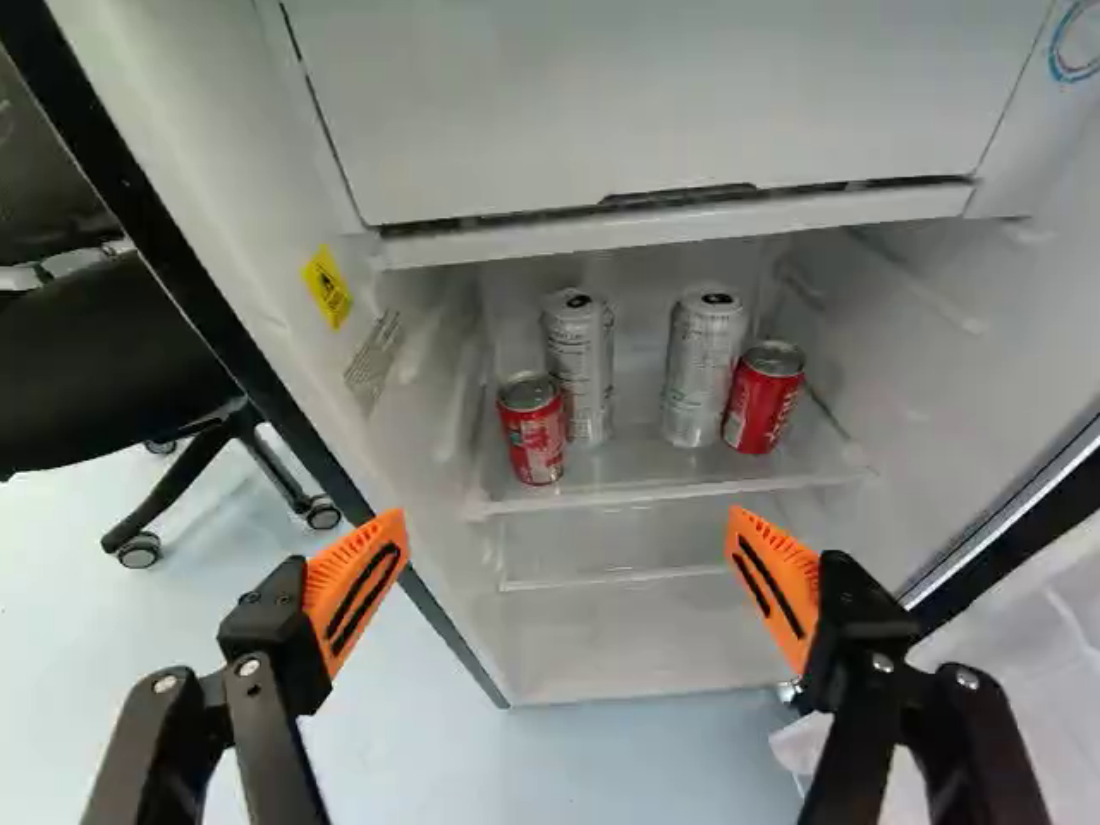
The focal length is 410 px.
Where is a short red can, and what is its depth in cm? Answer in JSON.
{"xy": [531, 433], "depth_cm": 36.3}
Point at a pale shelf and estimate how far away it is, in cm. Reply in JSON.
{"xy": [638, 464], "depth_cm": 42.9}
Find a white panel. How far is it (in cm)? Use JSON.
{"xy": [655, 103], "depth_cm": 18.7}
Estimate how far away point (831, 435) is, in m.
0.44
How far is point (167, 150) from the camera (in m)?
0.12
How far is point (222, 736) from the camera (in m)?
0.10
